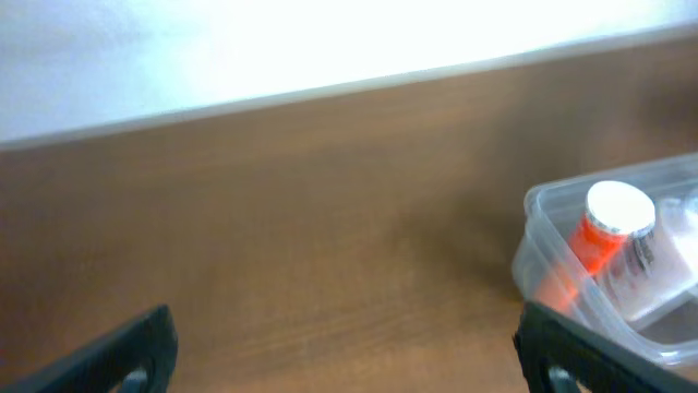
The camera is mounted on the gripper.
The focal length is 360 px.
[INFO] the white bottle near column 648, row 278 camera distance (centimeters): 26.5
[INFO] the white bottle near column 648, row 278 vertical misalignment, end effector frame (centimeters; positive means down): 10.0
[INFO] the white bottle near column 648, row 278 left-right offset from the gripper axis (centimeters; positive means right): 22.6
